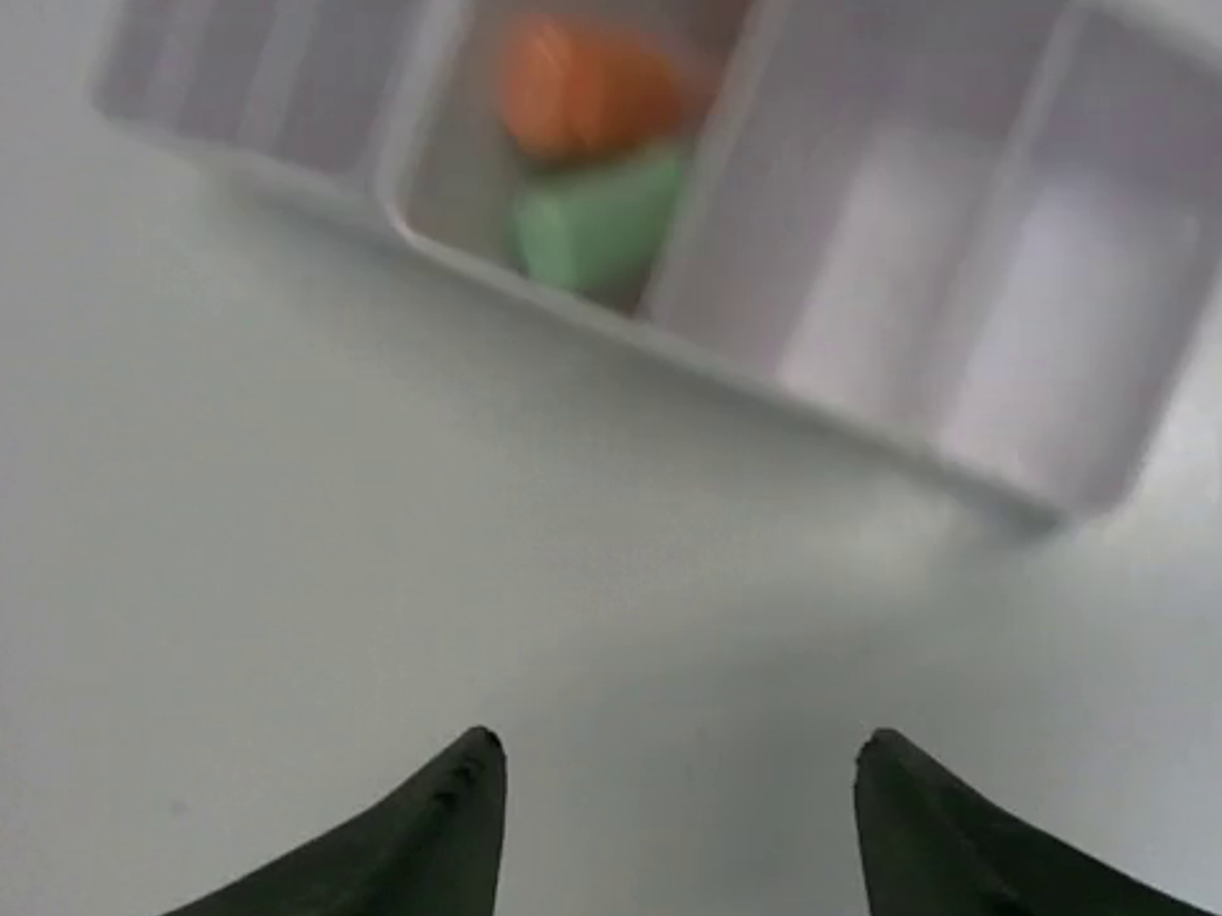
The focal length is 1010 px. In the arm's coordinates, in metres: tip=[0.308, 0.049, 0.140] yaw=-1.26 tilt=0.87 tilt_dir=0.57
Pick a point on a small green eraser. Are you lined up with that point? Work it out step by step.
Small green eraser: pixel (605, 223)
Spot straight below the gripper: (834, 664)
Offset right in the image ≈ -0.033 m
Offset up in the image ≈ 0.100 m
Image right, in the arm's axes = (cos(yaw), sin(yaw)) = (cos(-1.26), sin(-1.26)) = (0.306, -0.952)
Image up, in the arm's axes = (-sin(yaw), cos(yaw)) = (0.952, 0.306)
Move = offset right × image right + offset up × image up = -0.033 × (0.306, -0.952) + 0.100 × (0.952, 0.306) = (0.085, 0.062) m
New position = tip + move = (0.308, 0.049) + (0.085, 0.062) = (0.393, 0.111) m
Distance to move = √(0.085² + 0.062²) = 0.105 m
Lined up (within 0.02 m)? 0.105 ≥ 0.02, so no
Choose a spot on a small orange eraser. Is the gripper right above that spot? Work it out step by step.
Small orange eraser: pixel (593, 82)
Spot straight below the gripper: (834, 664)
Offset right in the image ≈ -0.029 m
Offset up in the image ≈ 0.120 m
Image right, in the arm's axes = (cos(yaw), sin(yaw)) = (cos(-1.26), sin(-1.26)) = (0.306, -0.952)
Image up, in the arm's axes = (-sin(yaw), cos(yaw)) = (0.952, 0.306)
Move = offset right × image right + offset up × image up = -0.029 × (0.306, -0.952) + 0.120 × (0.952, 0.306) = (0.105, 0.064) m
New position = tip + move = (0.308, 0.049) + (0.105, 0.064) = (0.413, 0.113) m
Distance to move = √(0.105² + 0.064²) = 0.123 m
Lined up (within 0.02 m)? 0.123 ≥ 0.02, so no
